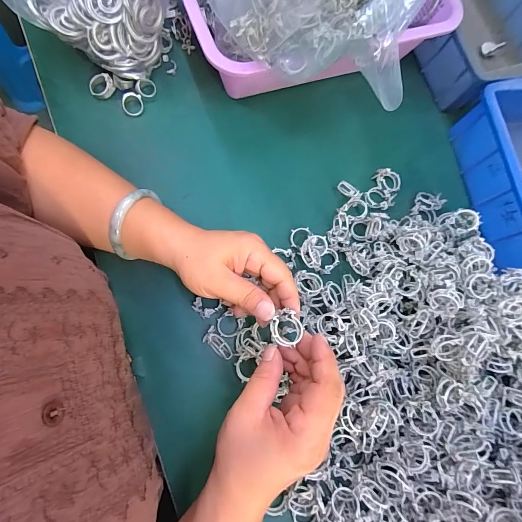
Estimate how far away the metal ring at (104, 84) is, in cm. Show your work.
Endpoints: (88, 87), (116, 87)
Actual size: about 3.2 cm
Size in pixels = 116 - 88 = 28 px
Focal length: about 320 px
Depth = focal length * actual size / size in pixels = 320 * 3.2 / 28 = 36.6 cm
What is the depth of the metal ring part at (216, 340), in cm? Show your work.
Endpoints: (206, 332), (232, 356)
Actual size: about 3.6 cm
Size in pixels = sqrt((232 - 206)^2 + (356 - 332)^2) = 35 px
Depth = focal length * actual size / size in pixels = 320 * 3.6 / 35 = 32.9 cm
